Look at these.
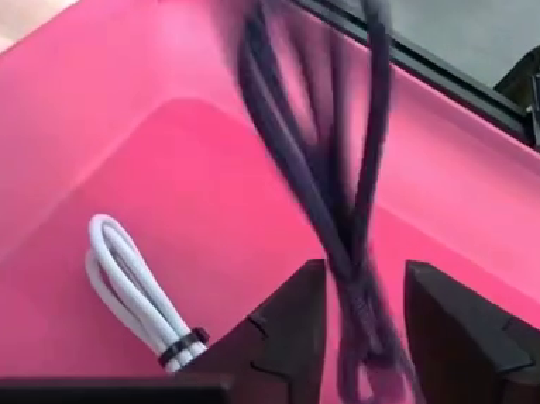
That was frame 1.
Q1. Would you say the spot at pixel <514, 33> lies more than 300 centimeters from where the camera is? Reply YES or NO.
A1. NO.

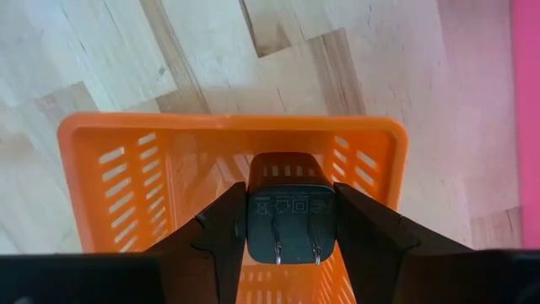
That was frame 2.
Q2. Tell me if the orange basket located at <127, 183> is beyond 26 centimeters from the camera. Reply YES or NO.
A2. NO.

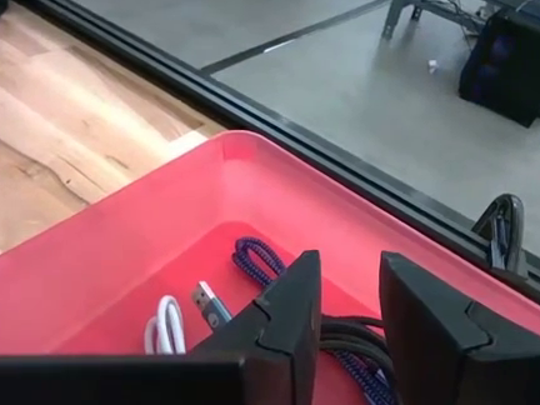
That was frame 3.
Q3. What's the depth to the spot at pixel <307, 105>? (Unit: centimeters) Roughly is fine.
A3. 199 centimeters.

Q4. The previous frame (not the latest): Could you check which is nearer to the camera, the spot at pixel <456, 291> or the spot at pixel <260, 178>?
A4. The spot at pixel <456, 291>.

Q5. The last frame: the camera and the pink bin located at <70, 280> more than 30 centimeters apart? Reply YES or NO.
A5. NO.

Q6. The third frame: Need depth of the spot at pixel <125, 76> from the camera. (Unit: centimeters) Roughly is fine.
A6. 39 centimeters.

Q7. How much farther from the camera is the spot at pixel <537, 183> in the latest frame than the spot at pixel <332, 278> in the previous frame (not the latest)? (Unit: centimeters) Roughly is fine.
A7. 165 centimeters.

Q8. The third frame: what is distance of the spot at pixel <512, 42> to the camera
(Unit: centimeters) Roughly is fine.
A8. 200 centimeters.

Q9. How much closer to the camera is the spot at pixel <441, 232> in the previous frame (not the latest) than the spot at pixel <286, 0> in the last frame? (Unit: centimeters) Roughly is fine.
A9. 274 centimeters.

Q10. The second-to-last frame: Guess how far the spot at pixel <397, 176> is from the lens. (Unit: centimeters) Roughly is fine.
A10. 9 centimeters.

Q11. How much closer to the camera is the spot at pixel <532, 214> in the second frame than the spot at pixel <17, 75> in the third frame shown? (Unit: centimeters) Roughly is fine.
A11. 22 centimeters.

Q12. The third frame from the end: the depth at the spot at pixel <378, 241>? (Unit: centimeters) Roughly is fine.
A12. 20 centimeters.

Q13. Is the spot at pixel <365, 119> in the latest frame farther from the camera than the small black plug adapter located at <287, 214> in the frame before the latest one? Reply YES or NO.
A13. YES.

